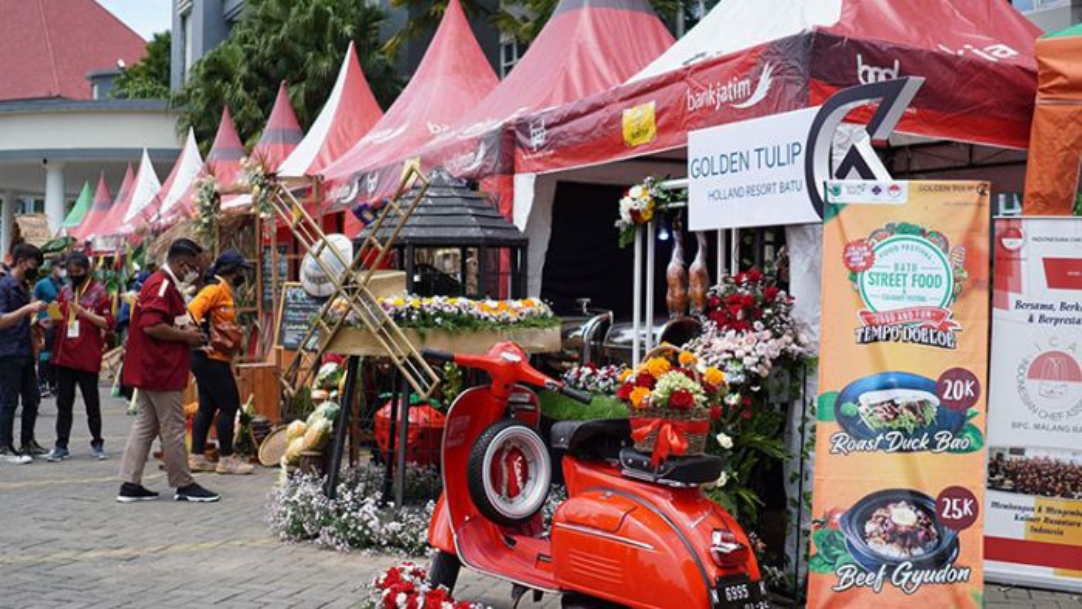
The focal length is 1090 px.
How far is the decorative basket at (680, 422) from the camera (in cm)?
456.6
